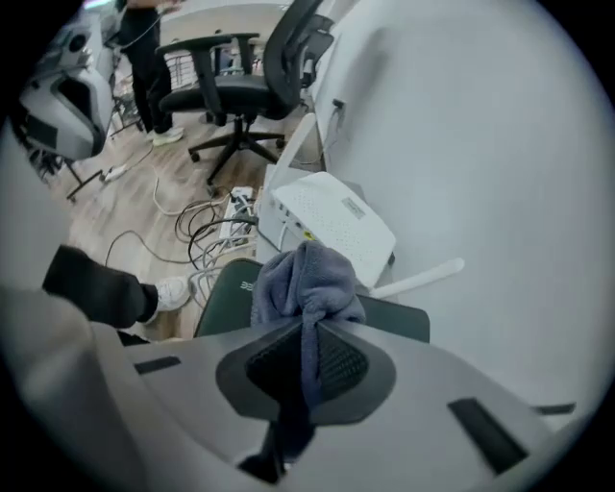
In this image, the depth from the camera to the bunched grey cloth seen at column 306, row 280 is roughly 10.2 cm.
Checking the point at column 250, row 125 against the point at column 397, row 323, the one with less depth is the point at column 397, row 323.
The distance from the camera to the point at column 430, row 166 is 19.5 cm.
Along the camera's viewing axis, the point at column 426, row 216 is 20.9 cm out.
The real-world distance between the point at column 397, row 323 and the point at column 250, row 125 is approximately 92.7 cm.
